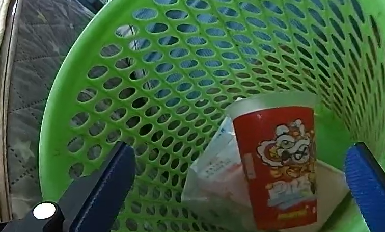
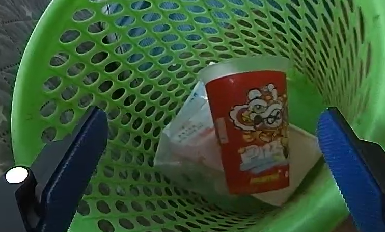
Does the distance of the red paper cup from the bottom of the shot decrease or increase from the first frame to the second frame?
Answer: Increase
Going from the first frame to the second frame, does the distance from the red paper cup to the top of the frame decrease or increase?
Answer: Decrease
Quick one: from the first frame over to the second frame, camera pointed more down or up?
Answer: Down
